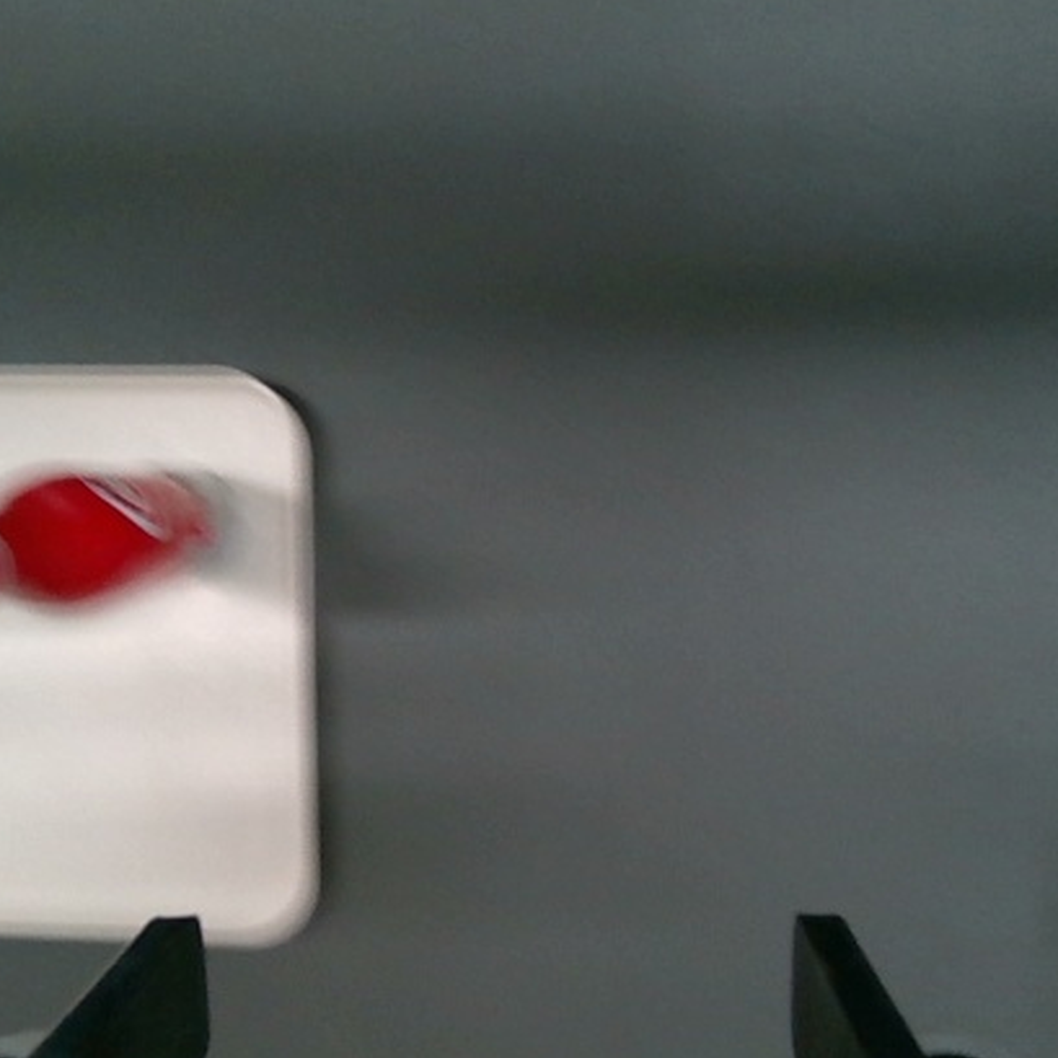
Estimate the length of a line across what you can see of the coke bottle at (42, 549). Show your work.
Physical size ≈ 4.4 cm
Edge pixels: (39, 480), (45, 602)
Size in pixels = √((45 − 39)² + (602 − 480)²) = 122 px
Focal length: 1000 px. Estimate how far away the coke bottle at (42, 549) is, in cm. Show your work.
Distance from the camera = focal length × physical size ÷ size in pixels = 1000 × 4.4 ÷ 122 = 36.1 cm
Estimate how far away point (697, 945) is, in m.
0.487
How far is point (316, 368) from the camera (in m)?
0.460
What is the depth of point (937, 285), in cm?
45.2
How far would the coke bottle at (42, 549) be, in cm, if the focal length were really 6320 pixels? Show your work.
Distance from the camera = focal length × physical size ÷ size in pixels = 6320 × 4.4 ÷ 122 = 227.9 cm
